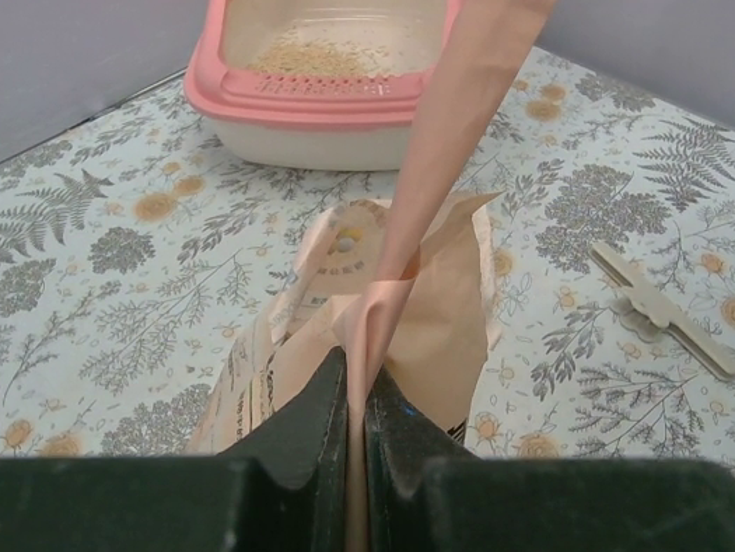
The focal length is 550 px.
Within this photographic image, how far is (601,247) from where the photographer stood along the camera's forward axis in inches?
18.84

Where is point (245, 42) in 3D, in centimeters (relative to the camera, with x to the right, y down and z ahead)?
(-14.5, -27.8, 66.3)

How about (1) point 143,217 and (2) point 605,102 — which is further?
(2) point 605,102

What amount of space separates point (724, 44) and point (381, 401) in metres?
0.68

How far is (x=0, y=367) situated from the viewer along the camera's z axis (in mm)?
421

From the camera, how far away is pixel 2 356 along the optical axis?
1.404ft

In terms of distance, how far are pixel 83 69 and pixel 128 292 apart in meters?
0.32

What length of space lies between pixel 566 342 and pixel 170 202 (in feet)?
1.27

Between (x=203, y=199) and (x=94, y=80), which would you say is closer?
(x=203, y=199)

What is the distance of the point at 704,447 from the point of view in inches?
14.53

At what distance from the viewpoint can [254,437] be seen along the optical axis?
86 mm

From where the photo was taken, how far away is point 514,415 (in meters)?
0.39

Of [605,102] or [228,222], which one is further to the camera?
[605,102]

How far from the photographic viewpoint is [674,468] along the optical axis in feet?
0.11

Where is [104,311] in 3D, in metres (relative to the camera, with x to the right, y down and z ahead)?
(-0.220, 0.030, 0.454)

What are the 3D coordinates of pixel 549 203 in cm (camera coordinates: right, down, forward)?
(17.3, -6.8, 52.5)

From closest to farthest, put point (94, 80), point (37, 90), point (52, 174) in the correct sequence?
point (52, 174)
point (37, 90)
point (94, 80)

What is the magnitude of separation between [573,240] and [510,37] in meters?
0.42

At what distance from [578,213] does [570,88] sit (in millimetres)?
211

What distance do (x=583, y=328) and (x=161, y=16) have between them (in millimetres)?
597

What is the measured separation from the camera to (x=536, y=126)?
0.60m

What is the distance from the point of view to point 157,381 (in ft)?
1.35

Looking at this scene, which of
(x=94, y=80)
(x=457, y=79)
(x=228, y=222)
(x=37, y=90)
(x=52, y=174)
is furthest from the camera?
(x=94, y=80)
